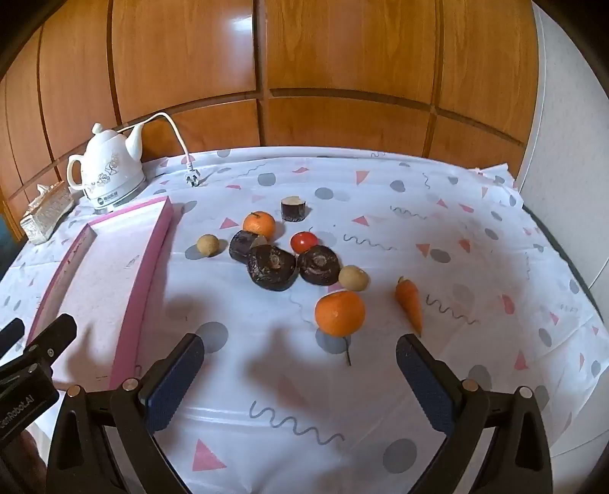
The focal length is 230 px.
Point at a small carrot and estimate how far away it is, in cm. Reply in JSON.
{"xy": [409, 304], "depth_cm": 20.3}
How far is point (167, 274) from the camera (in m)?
0.235
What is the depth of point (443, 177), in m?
0.380
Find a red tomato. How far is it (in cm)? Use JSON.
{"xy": [303, 242], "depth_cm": 25.4}
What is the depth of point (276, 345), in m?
0.183
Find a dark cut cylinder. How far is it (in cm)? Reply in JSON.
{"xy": [243, 244], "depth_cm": 23.1}
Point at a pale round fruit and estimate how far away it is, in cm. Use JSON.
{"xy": [353, 277], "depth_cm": 21.7}
